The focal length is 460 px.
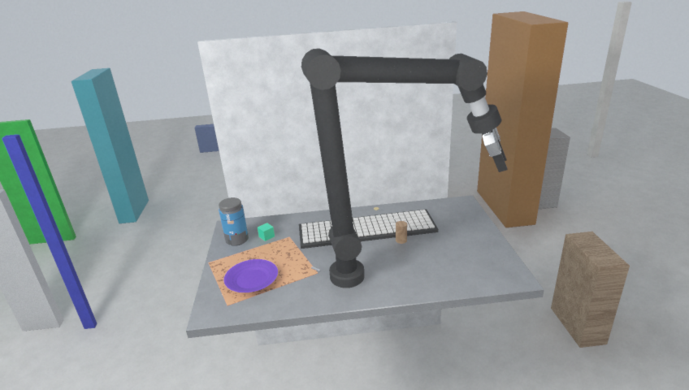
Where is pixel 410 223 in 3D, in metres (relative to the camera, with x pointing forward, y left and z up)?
(1.475, -0.213, -0.090)

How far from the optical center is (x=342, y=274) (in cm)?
123.2

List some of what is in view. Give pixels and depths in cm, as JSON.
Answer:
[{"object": "cube", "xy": [266, 231], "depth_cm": 144.9}, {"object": "keyboard", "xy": [369, 227], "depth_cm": 146.3}, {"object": "jar", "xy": [233, 221], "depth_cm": 139.9}, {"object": "plate", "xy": [250, 275], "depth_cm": 129.7}]

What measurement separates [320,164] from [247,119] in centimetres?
34.1

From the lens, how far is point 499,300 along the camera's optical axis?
1.187m

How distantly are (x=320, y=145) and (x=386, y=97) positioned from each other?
2.569ft

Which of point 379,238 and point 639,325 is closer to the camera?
point 379,238

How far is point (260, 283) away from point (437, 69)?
2.375 ft

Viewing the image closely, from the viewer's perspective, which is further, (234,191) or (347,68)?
(234,191)

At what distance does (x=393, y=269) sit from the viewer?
4.248ft

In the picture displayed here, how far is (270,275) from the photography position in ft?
4.214

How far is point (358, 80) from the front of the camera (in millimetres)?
1015

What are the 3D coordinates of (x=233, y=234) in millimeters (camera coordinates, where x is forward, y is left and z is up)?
(1420, 343, -122)

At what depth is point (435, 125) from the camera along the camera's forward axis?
1.849 metres

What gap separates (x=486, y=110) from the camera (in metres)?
1.131

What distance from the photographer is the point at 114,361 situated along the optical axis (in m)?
2.257

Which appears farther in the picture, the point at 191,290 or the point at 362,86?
the point at 191,290

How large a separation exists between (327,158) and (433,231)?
0.528m
